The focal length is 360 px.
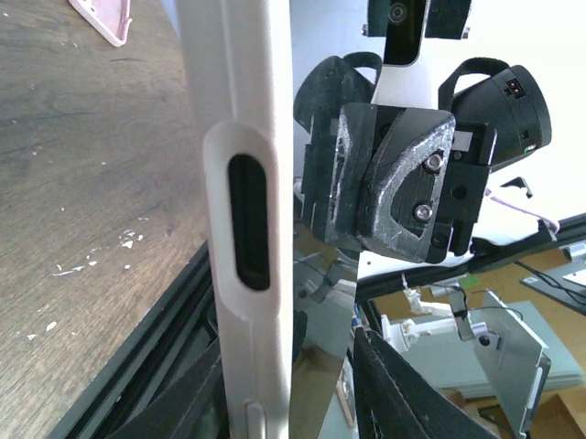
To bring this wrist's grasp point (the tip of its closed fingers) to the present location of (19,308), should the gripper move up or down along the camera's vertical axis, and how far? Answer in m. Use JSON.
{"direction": "down", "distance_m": 0.024}

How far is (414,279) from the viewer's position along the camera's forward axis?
772 mm

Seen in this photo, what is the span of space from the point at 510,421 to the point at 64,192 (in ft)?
2.787

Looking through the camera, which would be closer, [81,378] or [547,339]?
[81,378]

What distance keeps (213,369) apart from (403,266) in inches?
29.49

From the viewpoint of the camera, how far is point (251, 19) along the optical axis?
0.138 ft

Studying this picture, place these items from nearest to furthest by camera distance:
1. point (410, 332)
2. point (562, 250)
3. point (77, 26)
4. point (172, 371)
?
point (172, 371) → point (77, 26) → point (562, 250) → point (410, 332)

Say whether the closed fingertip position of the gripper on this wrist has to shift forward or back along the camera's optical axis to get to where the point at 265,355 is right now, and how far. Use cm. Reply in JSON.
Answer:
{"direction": "back", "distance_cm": 3.3}

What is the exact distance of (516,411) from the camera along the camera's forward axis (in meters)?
0.685

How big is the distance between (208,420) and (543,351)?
800mm

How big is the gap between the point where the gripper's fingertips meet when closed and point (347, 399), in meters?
0.783

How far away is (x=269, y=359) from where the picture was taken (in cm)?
6.2

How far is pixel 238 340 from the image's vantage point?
6.1 cm

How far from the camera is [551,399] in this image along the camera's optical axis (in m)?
3.209

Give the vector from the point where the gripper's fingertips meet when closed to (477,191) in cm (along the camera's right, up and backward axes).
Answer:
(8.6, 5.0, -7.5)

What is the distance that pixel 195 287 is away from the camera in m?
0.437

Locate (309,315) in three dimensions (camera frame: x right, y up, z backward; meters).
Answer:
(0.004, -0.031, -0.118)

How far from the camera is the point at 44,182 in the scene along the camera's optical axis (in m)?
0.291

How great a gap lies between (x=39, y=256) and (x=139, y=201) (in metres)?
0.135

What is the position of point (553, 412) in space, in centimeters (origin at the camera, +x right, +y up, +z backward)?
(227.9, -169.0, -315.0)

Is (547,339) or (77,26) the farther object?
(547,339)

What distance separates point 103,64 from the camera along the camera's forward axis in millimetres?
414

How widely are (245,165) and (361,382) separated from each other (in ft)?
0.210

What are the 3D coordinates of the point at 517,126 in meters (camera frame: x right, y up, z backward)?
(0.132, 0.057, -0.212)

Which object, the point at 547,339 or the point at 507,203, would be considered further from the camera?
the point at 547,339

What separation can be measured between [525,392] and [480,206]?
0.692 meters

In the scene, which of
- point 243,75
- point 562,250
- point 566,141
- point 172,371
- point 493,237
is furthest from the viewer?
point 562,250
